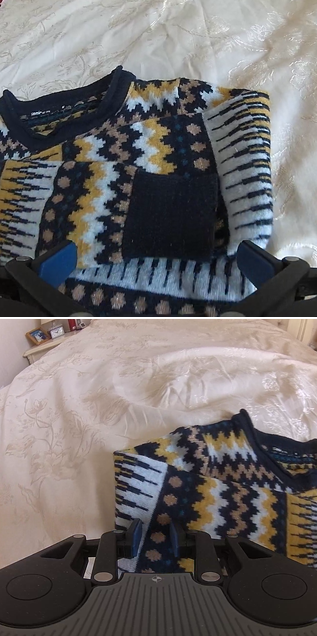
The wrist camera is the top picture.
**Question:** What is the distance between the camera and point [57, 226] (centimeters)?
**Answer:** 19.9 centimeters

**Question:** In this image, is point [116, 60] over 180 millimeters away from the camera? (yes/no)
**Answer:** yes

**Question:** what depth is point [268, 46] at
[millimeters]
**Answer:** 275 millimeters

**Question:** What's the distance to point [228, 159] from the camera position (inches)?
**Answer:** 7.7 inches

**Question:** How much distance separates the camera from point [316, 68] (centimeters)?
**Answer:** 22.8 centimeters

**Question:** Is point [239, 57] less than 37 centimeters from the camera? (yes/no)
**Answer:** yes

